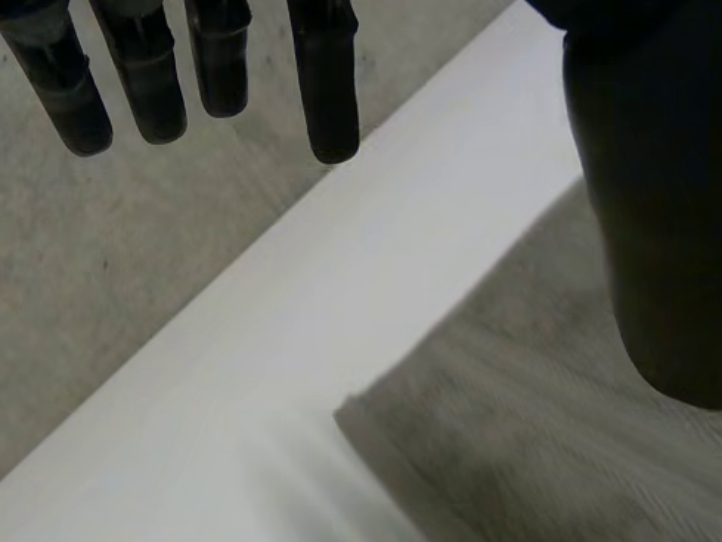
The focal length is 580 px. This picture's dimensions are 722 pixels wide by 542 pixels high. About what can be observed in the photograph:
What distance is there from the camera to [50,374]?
632 millimetres

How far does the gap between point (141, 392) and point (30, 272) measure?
0.604 feet

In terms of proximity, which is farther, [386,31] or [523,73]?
[386,31]

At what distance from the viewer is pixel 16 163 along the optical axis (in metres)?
0.587

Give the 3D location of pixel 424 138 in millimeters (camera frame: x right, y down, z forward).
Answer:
(72, -151, 672)

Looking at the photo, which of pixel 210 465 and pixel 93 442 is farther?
pixel 93 442

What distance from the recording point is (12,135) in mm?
582

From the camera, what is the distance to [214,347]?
0.553m

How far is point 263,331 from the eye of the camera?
20.63 inches

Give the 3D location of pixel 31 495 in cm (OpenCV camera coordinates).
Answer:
(-32.1, 21.9, 53.7)

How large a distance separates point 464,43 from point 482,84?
174mm

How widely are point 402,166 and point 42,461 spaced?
50.3cm

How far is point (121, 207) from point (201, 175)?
10.0 centimetres

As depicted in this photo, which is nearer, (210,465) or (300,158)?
(210,465)

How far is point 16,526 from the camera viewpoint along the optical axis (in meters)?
0.506

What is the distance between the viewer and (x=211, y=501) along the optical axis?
373 mm

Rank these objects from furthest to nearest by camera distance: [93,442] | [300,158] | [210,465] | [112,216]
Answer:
1. [300,158]
2. [112,216]
3. [93,442]
4. [210,465]

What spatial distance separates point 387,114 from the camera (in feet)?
2.620

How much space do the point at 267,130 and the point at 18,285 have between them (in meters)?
0.337

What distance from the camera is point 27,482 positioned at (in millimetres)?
570

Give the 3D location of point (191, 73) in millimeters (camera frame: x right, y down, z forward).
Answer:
(-195, -226, 662)

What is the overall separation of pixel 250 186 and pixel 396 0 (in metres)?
0.320

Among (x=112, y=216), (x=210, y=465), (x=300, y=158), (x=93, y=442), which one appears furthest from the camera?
(x=300, y=158)
